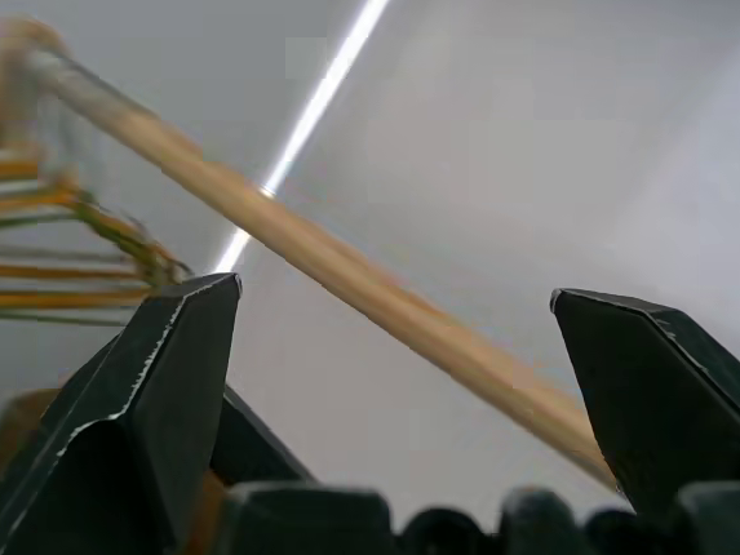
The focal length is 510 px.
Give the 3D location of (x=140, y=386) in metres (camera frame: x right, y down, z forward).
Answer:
(-0.027, 0.013, 0.061)

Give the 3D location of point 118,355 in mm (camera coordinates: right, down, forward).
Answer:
(-32, 10, 66)

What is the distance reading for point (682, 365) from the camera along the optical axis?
0.224 feet

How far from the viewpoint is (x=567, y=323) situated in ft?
0.333

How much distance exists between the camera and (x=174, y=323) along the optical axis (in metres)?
0.071

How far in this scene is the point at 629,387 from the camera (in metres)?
0.080

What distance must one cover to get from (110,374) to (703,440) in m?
0.074

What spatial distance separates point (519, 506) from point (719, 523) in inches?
0.79

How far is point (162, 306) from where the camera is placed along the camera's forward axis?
0.248ft

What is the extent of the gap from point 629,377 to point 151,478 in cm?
7.0

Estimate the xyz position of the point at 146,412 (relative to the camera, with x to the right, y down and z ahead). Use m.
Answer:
(-0.026, 0.016, 0.061)

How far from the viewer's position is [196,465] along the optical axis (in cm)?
7.6

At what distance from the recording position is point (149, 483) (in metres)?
0.063

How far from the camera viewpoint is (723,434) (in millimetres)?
62

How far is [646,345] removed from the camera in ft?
0.249

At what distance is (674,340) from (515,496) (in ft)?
0.102

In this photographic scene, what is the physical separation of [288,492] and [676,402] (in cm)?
5.2
